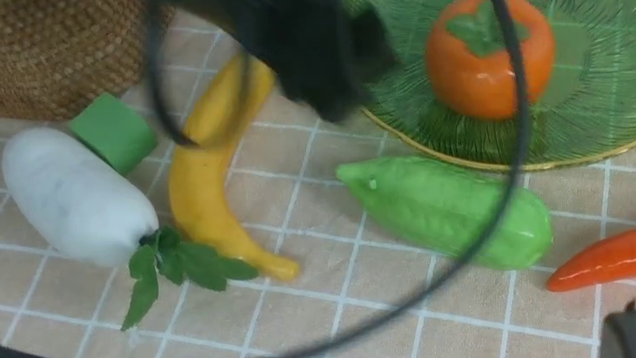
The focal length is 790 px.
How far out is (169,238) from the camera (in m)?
0.465

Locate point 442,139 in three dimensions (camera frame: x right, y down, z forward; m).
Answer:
(0.081, -0.025, 0.507)

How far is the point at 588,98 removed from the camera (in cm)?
51.4

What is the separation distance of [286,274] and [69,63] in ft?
0.677

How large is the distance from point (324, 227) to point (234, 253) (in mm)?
62

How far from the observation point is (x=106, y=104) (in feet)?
1.752

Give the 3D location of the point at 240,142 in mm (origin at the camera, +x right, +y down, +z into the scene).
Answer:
(-53, -25, 544)

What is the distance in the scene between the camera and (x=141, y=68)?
0.583m

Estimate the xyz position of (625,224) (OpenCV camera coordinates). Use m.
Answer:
(0.184, 0.027, 0.461)

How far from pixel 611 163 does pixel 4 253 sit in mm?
390

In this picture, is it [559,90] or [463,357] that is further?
[559,90]

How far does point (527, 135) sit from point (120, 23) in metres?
0.282

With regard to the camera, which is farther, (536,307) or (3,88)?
(3,88)

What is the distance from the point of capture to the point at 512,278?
0.454m

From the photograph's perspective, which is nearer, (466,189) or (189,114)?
(466,189)

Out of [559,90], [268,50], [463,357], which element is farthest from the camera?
[559,90]

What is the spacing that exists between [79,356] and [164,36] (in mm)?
254

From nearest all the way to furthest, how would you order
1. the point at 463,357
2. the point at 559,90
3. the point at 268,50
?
the point at 268,50, the point at 463,357, the point at 559,90

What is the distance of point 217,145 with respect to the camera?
1.676 feet

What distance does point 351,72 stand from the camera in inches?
12.46

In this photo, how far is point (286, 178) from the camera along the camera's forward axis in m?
0.520

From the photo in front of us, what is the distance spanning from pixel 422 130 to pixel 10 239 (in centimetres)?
27.6

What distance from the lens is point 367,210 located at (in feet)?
1.543
